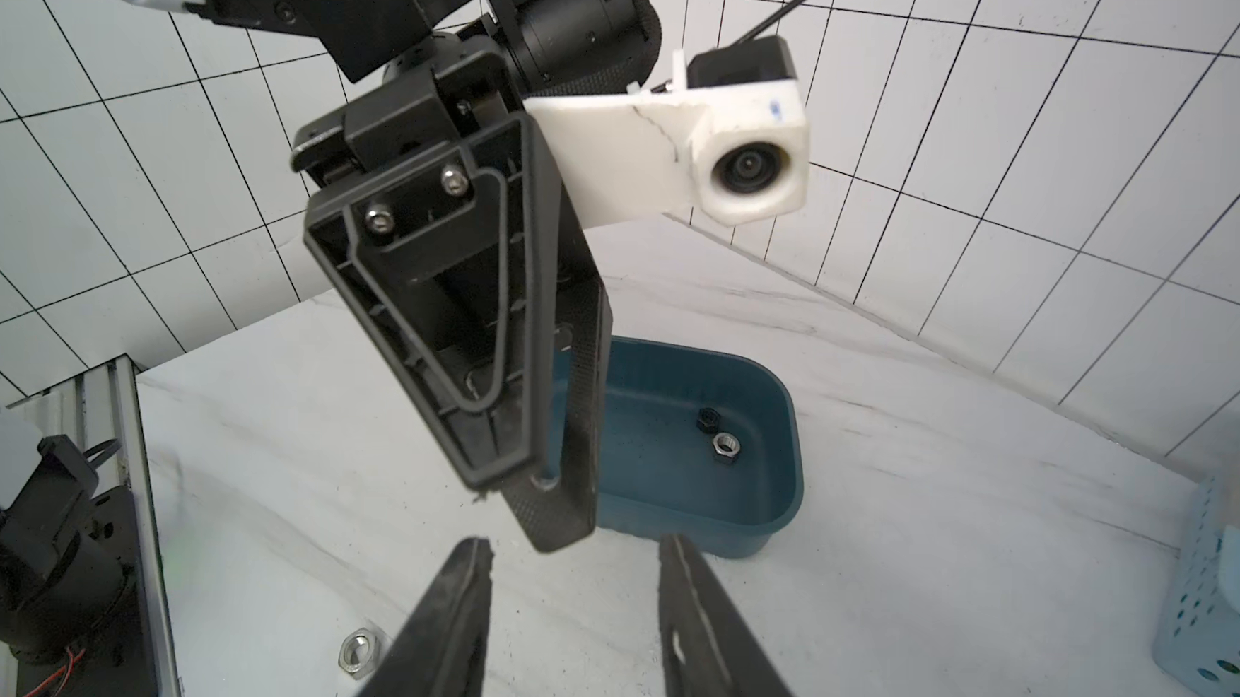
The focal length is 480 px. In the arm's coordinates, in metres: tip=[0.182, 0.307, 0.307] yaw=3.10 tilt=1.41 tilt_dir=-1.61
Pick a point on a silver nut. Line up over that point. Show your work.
Silver nut: pixel (727, 444)
Spot straight below the gripper: below the image
Gap right in the image ≈ 0.136 m
Gap up in the image ≈ 0.243 m
Image right, in the arm's axes = (cos(yaw), sin(yaw)) = (cos(3.10), sin(3.10)) = (-0.999, 0.042)
Image up, in the arm's axes = (-sin(yaw), cos(yaw)) = (-0.042, -0.999)
Move = gap right * image right + gap up * image up = 0.136 * (-0.999, 0.042) + 0.243 * (-0.042, -0.999) = (-0.146, -0.237) m
Goal = tip + move = (0.182, 0.307) + (-0.146, -0.237) = (0.036, 0.070) m
Distance to move = sqrt((-0.146)^2 + (-0.237)^2) = 0.278 m
Lined up already (within 0.02 m)? 0.278 >= 0.02, so no
